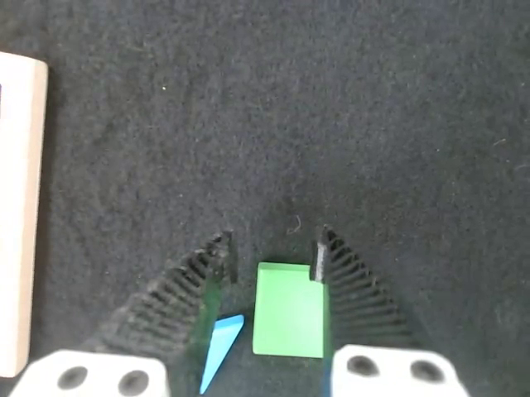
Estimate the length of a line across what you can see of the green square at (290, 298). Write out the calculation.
Real span ≈ 3.5 cm
Edge pixels: (287, 356), (293, 264)
Span in the image = √((293 − 287)² + (356 − 264)²) = 92 px
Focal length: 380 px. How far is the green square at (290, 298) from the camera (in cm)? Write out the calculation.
Depth = focal length × real span / span in the image = 380 × 3.5 / 92 = 14.5 cm
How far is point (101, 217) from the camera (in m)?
0.14
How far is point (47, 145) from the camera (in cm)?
13.9
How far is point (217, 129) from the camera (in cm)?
13.8
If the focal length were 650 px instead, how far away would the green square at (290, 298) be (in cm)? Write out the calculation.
Depth = focal length × real span / span in the image = 650 × 3.5 / 92 = 24.7 cm
